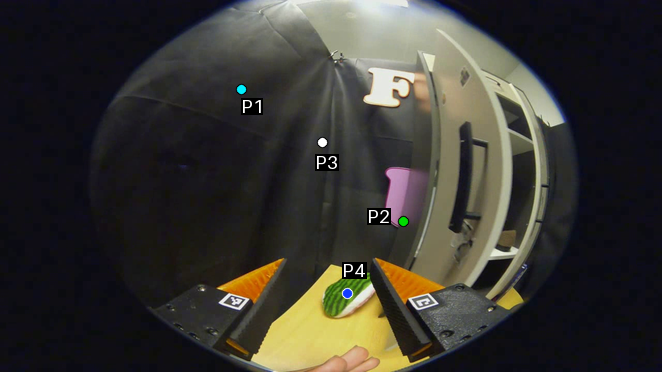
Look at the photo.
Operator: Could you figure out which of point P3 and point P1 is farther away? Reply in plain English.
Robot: Point P3, by depth.
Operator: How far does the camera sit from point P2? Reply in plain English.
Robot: Point P2 sits about 0.553 metres away.
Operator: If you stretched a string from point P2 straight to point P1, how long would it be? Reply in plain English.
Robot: About 0.688 metres apart.
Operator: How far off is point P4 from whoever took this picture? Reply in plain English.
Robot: About 0.432 metres.
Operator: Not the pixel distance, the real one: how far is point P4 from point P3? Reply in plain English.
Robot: About 0.669 metres apart.
